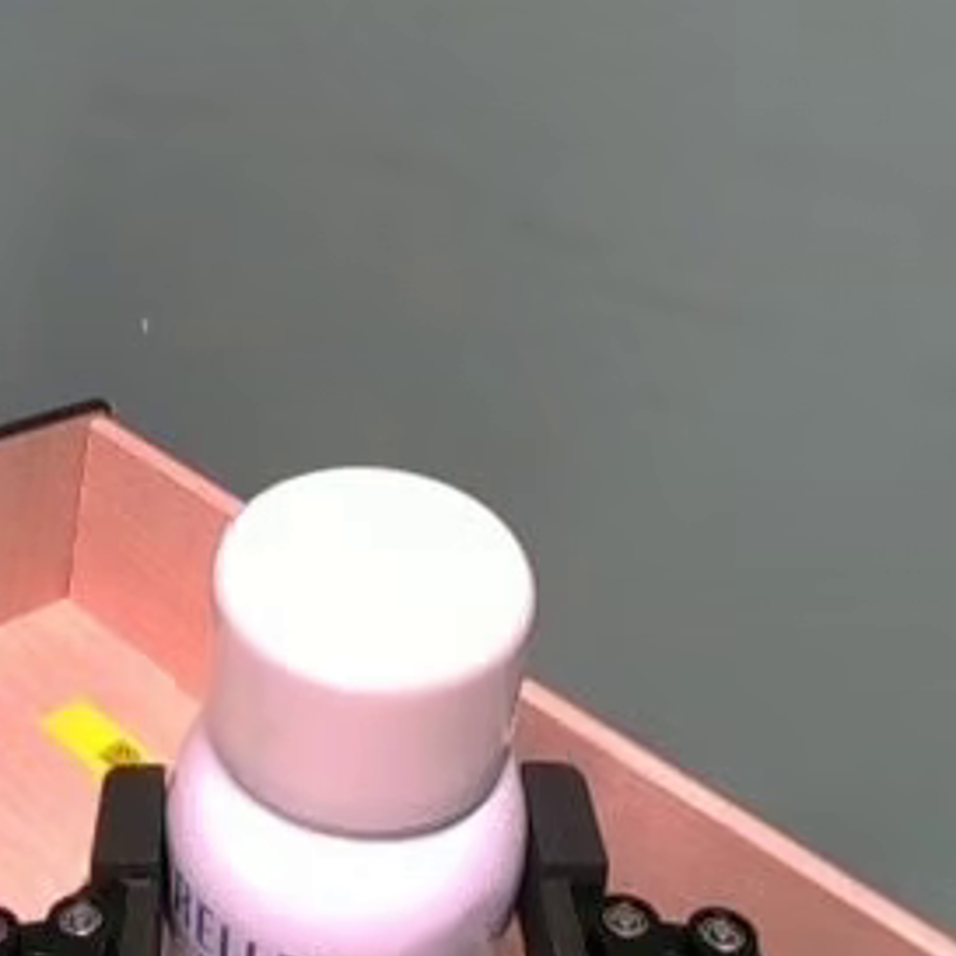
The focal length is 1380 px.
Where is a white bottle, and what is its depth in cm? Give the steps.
Position in the image: (344, 782)
Edges: (173, 789), (519, 800)
Apparent size = √((519 - 173)² + (800 - 789)²) = 346 px
Actual size ≈ 3.7 cm
Depth = focal length × actual size / apparent size = 1380 × 3.7 / 346 = 14.8 cm
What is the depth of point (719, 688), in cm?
41.1
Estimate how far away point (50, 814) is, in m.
0.291
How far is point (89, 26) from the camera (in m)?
0.525
